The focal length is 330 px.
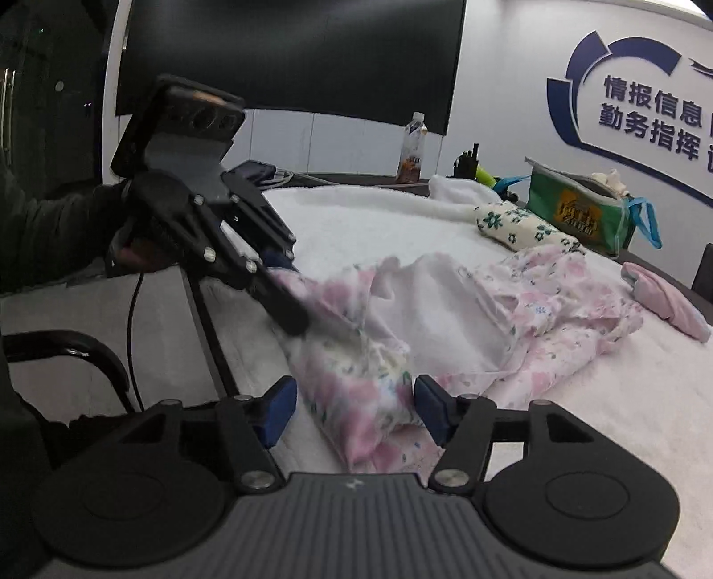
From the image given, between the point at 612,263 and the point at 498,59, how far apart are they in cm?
287.7

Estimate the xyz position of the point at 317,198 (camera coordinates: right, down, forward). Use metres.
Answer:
(-0.060, -0.163, 0.499)

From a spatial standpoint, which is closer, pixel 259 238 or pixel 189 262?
pixel 189 262

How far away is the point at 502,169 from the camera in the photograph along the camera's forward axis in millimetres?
2539

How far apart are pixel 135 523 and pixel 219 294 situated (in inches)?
8.35

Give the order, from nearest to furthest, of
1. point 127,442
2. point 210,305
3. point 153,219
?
point 127,442 < point 153,219 < point 210,305

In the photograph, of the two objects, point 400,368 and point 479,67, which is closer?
point 400,368

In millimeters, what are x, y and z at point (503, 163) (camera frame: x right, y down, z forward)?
(1287, -1219, 2513)

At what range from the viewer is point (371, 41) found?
1.72 m

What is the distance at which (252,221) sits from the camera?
0.23 metres

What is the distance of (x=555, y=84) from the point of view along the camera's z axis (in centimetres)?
192.4

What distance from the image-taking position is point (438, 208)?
0.53 metres

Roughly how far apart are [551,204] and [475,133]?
2.29 meters

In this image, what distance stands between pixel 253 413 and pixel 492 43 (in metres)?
3.39

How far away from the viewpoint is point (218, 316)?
0.21 m

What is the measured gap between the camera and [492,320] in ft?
0.56

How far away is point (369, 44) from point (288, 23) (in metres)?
0.58

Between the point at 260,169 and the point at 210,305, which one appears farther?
the point at 260,169

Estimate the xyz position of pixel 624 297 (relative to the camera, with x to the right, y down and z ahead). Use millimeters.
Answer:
(382, -7, 359)

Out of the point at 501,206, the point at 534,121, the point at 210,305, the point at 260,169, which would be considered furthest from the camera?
the point at 534,121

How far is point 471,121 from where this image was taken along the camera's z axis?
8.040ft

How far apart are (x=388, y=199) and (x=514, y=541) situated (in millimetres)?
529

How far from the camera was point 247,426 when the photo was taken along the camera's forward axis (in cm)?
7.5
